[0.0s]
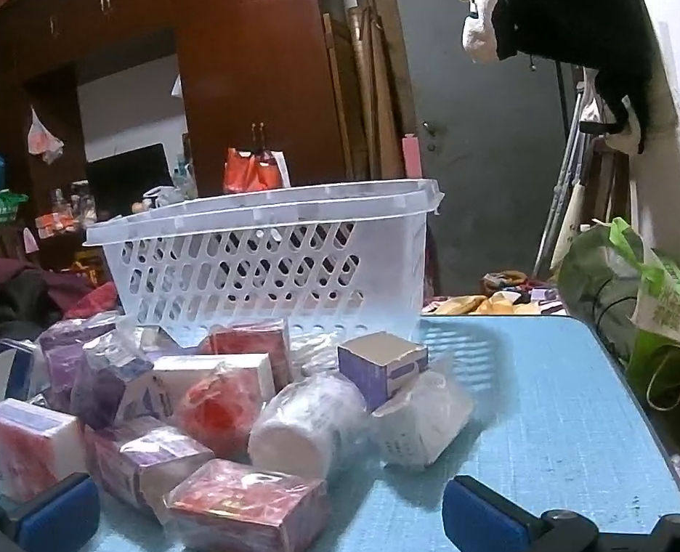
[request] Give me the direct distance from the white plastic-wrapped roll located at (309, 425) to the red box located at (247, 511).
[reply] 5.2 centimeters
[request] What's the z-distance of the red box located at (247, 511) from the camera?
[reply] 20.0 centimeters
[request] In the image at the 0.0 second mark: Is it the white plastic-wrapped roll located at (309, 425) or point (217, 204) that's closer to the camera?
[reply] The white plastic-wrapped roll located at (309, 425)
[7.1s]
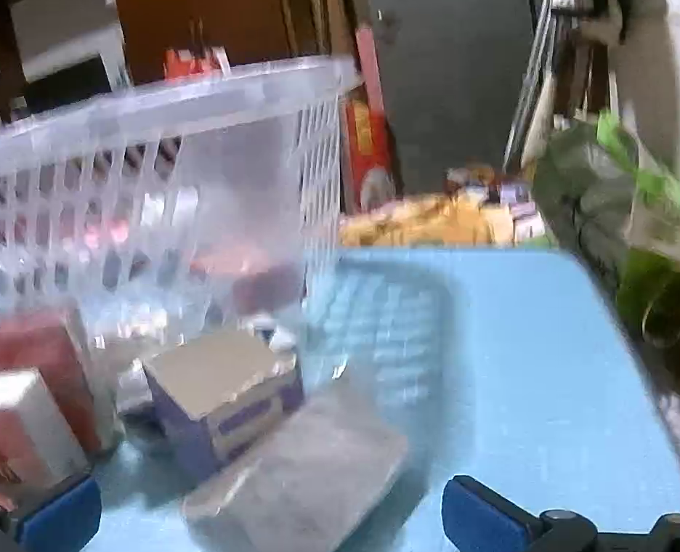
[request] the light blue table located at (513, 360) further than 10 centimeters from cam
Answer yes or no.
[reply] Yes
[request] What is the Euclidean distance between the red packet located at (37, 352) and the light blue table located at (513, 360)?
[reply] 20.3 centimeters
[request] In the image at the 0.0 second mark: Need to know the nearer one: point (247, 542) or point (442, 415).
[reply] Point (247, 542)
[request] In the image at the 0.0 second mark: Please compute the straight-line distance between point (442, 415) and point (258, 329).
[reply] 12.9 centimeters
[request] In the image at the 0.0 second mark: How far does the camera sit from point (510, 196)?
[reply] 267.4 centimeters
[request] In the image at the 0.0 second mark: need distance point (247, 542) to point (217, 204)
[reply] 43.5 centimeters
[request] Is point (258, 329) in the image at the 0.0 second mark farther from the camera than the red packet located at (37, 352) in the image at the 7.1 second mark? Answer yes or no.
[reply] Yes
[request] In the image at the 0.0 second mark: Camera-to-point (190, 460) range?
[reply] 24.0 centimeters
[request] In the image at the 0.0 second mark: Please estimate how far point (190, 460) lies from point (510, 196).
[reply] 266.0 centimeters
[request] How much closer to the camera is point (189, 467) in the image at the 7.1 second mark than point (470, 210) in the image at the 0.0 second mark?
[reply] 256.7 centimeters
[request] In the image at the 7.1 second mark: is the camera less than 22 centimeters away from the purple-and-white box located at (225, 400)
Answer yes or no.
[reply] Yes
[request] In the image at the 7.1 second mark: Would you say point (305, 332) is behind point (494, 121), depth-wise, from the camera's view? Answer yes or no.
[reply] No
